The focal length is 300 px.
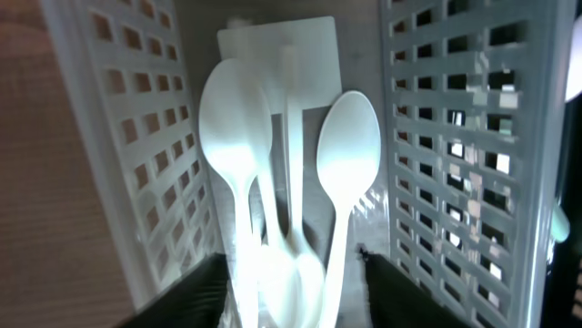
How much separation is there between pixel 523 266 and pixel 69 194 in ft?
0.683

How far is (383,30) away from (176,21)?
4.19 inches

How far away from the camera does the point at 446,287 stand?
5.54 inches

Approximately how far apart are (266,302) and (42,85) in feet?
0.561

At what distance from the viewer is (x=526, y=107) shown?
8.7 centimetres

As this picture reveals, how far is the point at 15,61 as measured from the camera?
14.0 cm

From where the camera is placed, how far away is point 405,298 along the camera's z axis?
0.064m

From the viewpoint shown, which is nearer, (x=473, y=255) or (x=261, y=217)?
(x=473, y=255)

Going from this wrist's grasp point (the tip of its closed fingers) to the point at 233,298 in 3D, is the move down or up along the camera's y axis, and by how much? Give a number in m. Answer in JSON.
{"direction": "down", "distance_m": 0.049}

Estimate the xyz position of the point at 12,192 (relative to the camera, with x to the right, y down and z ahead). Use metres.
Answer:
(-0.148, 0.015, 0.154)

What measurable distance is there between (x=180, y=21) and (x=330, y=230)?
0.466 feet

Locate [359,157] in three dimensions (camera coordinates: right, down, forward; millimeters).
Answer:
(38, -4, 170)

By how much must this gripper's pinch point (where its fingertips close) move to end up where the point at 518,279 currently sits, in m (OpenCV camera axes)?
(0.079, 0.006, 0.006)

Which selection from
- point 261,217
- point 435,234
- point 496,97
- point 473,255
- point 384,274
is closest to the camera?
point 384,274

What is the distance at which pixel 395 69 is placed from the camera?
6.10 inches

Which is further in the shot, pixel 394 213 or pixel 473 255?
pixel 394 213

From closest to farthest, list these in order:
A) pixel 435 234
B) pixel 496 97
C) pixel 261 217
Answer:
pixel 496 97 < pixel 435 234 < pixel 261 217

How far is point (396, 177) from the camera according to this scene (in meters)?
0.173

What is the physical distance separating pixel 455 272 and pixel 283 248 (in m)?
0.091

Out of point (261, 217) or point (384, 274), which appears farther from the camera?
point (261, 217)

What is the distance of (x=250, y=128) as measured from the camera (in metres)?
0.160

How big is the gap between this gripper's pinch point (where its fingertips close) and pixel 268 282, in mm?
98

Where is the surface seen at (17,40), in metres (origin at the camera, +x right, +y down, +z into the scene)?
(-0.130, -0.058, 0.138)

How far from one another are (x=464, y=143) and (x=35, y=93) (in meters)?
0.198

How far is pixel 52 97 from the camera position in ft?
0.478

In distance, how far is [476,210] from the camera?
11.4 cm

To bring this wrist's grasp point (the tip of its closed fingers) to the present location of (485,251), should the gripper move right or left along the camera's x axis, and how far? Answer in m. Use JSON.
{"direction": "right", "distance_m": 0.074}
